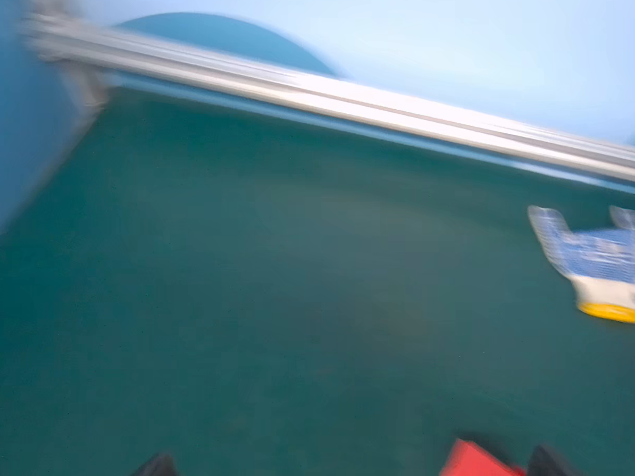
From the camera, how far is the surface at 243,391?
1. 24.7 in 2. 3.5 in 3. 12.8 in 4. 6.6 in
3.

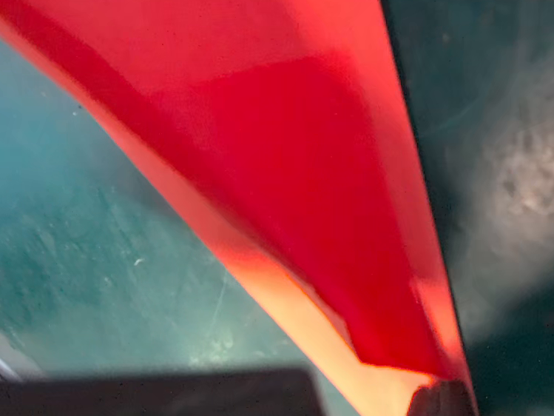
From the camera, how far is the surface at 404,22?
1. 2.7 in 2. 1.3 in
1.

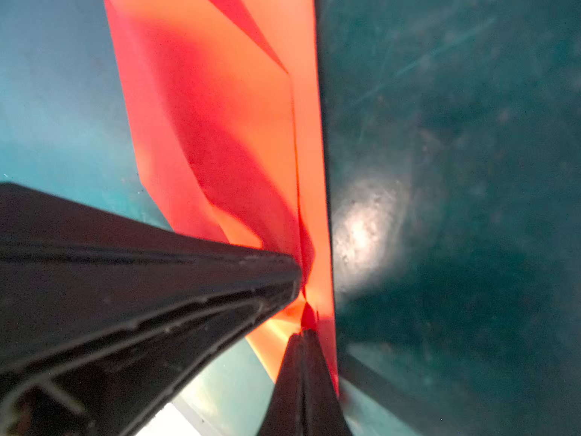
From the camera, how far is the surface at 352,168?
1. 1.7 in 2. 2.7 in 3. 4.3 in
2.

